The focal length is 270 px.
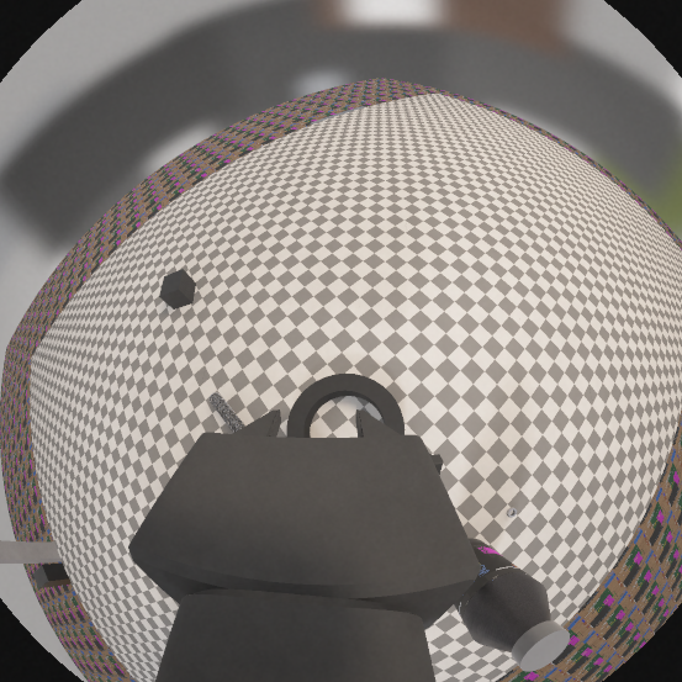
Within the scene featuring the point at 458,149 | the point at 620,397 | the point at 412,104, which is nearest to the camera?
the point at 620,397

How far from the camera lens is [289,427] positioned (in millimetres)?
241

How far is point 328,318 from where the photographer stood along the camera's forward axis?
0.311 m

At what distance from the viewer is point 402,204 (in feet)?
1.253

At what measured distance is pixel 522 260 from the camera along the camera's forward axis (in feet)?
1.023

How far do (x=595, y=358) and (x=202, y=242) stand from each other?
641mm

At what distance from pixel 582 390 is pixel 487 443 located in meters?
0.153

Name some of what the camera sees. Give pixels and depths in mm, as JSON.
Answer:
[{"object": "bottle", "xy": [493, 590], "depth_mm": 93}, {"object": "bolt", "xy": [226, 412], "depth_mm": 260}, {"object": "cube", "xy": [178, 289], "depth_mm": 319}]

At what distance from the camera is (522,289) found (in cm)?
29.4

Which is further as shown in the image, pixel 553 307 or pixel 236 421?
pixel 553 307

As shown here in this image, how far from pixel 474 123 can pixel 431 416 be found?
32.28 inches

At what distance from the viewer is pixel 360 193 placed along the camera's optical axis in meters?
0.406

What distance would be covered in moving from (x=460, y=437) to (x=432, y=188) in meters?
0.398

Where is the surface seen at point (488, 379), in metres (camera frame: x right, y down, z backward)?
(0.160, 0.041, -0.256)

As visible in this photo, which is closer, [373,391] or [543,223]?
[373,391]

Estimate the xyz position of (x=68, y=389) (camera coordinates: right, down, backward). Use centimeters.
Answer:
(-55.3, 9.8, -33.2)

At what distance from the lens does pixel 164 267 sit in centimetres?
40.5

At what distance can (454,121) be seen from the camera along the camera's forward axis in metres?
0.536
